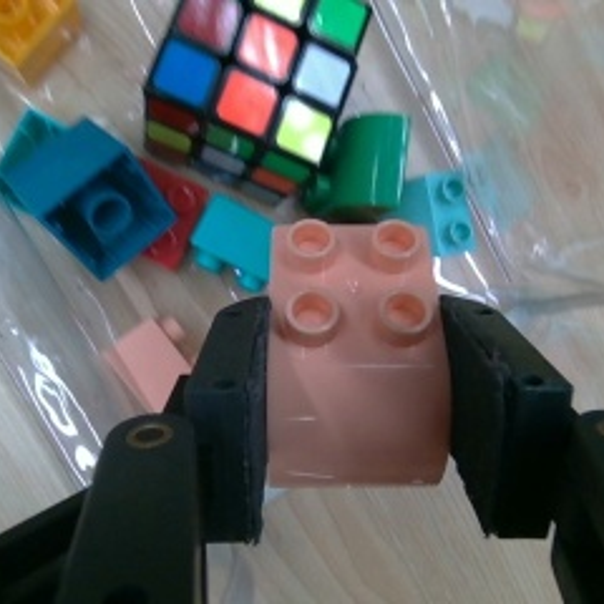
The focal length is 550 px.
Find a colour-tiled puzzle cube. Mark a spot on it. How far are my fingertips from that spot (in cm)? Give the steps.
Where the fingertips would meet: at (351, 344), depth: about 11.2 cm
Colour-tiled puzzle cube: at (255, 64), depth: about 15.7 cm
Ahead = object depth - fingertip depth = 15.7 - 11.2 = 4.5 cm
Right of the fingertips: about -2.4 cm
Down from the fingertips: about -7.7 cm
Distance = sqrt(ahead^2 + right^2 + down^2) = sqrt(4.5^2 + (-2.4)^2 + (-7.7)^2) = 9.2 cm
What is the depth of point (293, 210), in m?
0.216
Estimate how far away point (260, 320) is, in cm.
9.0
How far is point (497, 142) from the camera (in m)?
0.242
